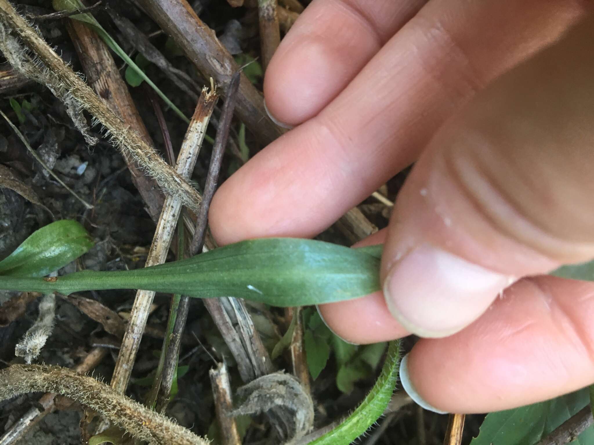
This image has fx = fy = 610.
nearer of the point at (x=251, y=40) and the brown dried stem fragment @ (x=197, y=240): brown dried stem fragment @ (x=197, y=240)
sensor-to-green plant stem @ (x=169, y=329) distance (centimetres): 12
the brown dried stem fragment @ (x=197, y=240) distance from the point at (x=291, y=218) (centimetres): 2
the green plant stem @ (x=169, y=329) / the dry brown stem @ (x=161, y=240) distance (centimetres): 2
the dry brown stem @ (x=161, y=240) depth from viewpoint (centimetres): 12
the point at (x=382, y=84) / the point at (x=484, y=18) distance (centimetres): 3
